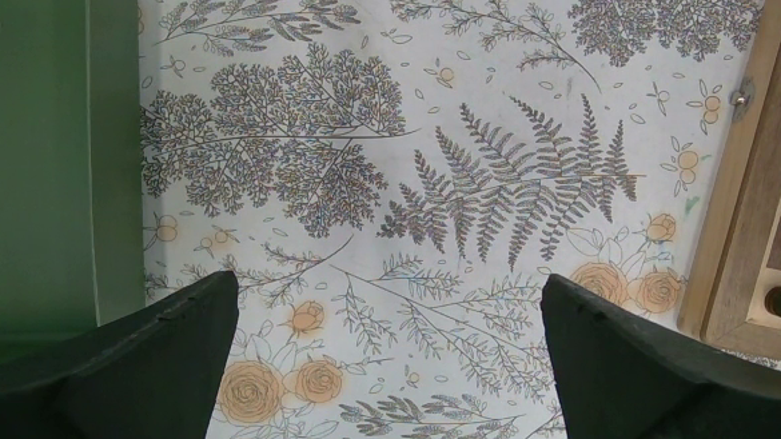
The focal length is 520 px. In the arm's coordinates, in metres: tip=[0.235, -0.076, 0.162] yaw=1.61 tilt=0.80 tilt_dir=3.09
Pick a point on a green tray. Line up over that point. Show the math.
Green tray: pixel (51, 43)
Going straight down, the gripper lands at: (365, 229)
Gap right in the image: about -0.169 m
Gap up in the image: about 0.100 m
Image right, in the arm's axes = (cos(yaw), sin(yaw)) = (cos(1.61), sin(1.61)) = (-0.039, 0.999)
Image up, in the arm's axes = (-sin(yaw), cos(yaw)) = (-0.999, -0.039)
Move = gap right * image right + gap up * image up = -0.169 * (-0.039, 0.999) + 0.100 * (-0.999, -0.039) = (-0.093, -0.173) m
New position = tip + move = (0.235, -0.076) + (-0.093, -0.173) = (0.142, -0.249) m
Length of the move = sqrt((-0.093)^2 + (-0.173)^2) = 0.196 m
Lined up before moving (within 0.02 m)? 0.196 >= 0.02, so no
